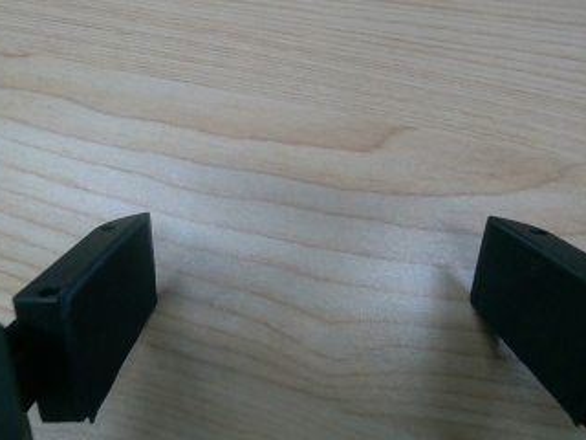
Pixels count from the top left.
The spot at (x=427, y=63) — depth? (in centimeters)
approx. 14.2 centimeters

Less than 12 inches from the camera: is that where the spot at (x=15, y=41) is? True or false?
true

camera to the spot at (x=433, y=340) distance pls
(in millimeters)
approx. 98 millimeters

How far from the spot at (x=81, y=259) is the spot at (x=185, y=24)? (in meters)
approx. 0.115 meters

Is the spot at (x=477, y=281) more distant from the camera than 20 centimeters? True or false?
false

